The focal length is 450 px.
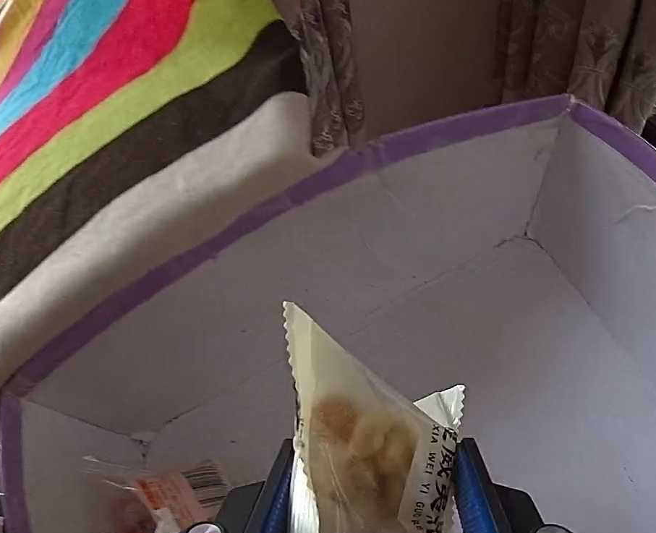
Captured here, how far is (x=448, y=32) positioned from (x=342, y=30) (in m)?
0.237

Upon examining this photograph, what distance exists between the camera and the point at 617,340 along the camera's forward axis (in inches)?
8.88

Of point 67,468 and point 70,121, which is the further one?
point 70,121

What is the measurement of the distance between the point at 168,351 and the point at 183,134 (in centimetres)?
10.2

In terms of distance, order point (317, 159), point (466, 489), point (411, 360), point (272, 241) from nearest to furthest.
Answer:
point (466, 489)
point (317, 159)
point (272, 241)
point (411, 360)

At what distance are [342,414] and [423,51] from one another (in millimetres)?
739

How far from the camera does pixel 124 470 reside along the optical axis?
8.45 inches

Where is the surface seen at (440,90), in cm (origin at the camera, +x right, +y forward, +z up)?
(20.4, 78.9, 34.5)

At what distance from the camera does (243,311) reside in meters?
0.214

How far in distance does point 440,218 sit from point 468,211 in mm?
19

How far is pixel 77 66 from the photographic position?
234mm

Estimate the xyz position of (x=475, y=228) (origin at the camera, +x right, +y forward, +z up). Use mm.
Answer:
(85, 249, 24)

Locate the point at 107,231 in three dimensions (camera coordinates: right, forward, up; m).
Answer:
(-0.080, 0.149, 0.015)

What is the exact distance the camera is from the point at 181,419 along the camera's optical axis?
25.2 cm

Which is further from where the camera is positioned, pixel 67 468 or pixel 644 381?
pixel 644 381

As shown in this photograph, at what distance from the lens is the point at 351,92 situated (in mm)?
660

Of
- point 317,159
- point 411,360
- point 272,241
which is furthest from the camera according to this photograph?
point 411,360

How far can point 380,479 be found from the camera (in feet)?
0.296

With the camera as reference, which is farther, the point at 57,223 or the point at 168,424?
the point at 168,424

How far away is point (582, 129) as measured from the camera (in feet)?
0.608

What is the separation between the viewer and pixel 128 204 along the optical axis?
0.153 meters

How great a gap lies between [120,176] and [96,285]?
0.154ft

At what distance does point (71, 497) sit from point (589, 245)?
0.303 metres
